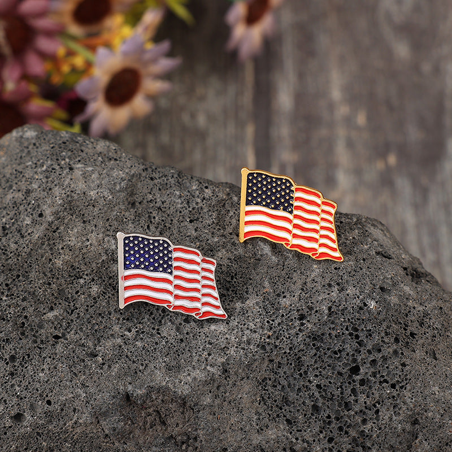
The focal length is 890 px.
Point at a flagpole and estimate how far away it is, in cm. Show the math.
Location: (243, 203)
Endpoints: (240, 241), (244, 168)
Span in pixels = sqrt((244 - 240)^2 + (241 - 168)^2) = 73 px
True span: about 1.5 cm
Depth = focal length * true span / span in pixels = 890 * 1.5 / 73 = 18.3 cm
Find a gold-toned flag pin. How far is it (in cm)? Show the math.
Location: (287, 215)
Endpoints: (242, 188), (343, 257)
Span in pixels = sqrt((343 - 242)^2 + (257 - 188)^2) = 122 px
True span: about 2.5 cm
Depth = focal length * true span / span in pixels = 890 * 2.5 / 122 = 18.2 cm
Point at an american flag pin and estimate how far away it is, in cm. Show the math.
Location: (167, 276)
Endpoints: (117, 252), (227, 316)
Span in pixels = sqrt((227 - 117)^2 + (316 - 252)^2) = 127 px
True span: about 2.5 cm
Depth = focal length * true span / span in pixels = 890 * 2.5 / 127 = 17.5 cm
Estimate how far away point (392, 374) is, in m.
0.169
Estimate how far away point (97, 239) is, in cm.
17.6
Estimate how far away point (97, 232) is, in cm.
17.7
